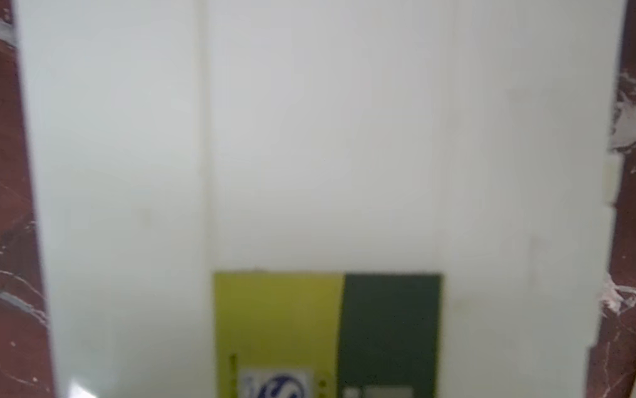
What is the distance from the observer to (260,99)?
0.056m

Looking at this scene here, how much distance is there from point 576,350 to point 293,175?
0.149 feet

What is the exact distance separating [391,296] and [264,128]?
0.087 feet

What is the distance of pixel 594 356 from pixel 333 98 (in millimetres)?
183

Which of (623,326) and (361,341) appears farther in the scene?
(623,326)

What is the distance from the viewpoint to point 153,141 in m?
0.056

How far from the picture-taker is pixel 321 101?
0.183 feet

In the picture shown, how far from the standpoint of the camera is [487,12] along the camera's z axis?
0.180 ft

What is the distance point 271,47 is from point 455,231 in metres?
0.033

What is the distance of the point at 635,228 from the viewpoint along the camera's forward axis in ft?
0.542

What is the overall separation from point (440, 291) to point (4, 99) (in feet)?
0.653

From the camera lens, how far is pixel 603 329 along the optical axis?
0.171 m

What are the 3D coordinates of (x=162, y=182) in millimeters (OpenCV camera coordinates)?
(-20, -2, 56)

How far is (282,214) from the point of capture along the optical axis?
0.184 ft

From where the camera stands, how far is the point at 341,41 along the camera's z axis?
0.182ft

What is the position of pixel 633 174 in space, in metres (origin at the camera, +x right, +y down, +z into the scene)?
(0.127, -0.009, 0.163)

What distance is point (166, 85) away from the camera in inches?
2.19

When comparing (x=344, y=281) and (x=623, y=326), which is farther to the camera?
(x=623, y=326)

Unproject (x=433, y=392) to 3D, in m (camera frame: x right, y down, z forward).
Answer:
(0.016, 0.025, 0.056)
